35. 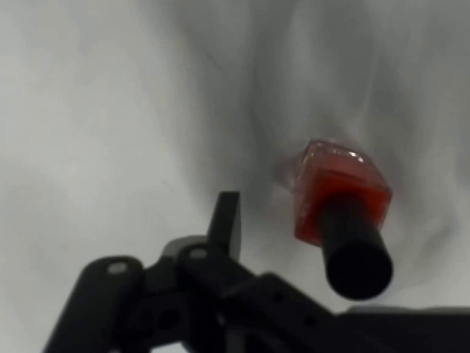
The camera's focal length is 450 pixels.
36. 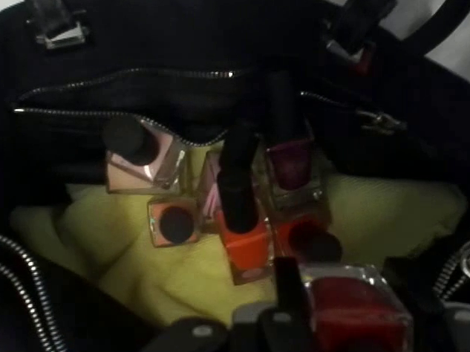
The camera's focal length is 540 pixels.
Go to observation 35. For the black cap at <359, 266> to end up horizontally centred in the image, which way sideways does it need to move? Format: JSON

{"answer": "left"}

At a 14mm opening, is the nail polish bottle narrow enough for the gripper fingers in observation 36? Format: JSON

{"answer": false}

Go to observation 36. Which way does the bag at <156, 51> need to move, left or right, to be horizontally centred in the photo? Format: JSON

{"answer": "right"}

